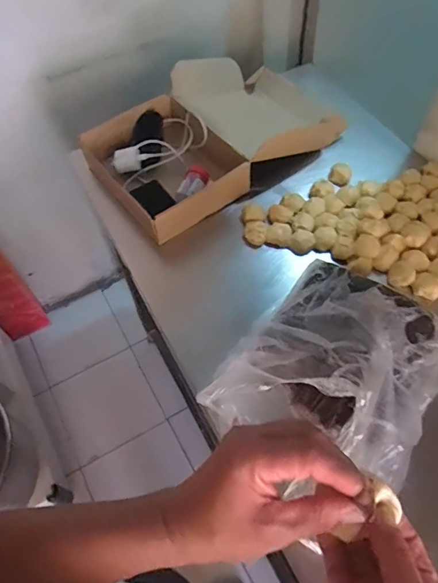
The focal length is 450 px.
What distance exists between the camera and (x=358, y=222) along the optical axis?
755mm

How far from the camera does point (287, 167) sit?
855 mm

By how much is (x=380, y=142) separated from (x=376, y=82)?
0.285m

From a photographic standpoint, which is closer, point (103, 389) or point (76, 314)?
point (103, 389)

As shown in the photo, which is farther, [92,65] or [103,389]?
[103,389]

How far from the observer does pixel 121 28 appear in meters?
1.111

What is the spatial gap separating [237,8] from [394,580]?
1.276 m

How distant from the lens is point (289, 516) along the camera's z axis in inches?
11.88

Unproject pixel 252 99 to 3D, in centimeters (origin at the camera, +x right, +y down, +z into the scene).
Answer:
(7.3, -42.4, 99.4)

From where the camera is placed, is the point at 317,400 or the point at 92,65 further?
the point at 92,65

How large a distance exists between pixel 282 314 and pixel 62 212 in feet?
3.375

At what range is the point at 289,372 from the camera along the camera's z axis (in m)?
0.595

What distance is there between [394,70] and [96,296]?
1203mm

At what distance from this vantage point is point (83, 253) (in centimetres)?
156.3

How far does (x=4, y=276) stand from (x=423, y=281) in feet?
3.974

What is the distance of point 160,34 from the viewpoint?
3.781ft

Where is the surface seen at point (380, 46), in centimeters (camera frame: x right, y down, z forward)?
(39.9, -60.7, 111.5)

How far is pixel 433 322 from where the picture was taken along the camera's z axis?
61.5 cm

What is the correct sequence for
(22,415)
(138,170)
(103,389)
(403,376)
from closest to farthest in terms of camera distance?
(403,376), (138,170), (22,415), (103,389)

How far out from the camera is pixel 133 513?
1.061ft

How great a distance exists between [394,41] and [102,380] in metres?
1.296

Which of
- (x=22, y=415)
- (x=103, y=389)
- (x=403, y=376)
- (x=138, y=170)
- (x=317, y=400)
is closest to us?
(x=403, y=376)

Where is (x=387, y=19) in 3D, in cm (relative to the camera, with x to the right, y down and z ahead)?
(40.3, -65.4, 107.9)
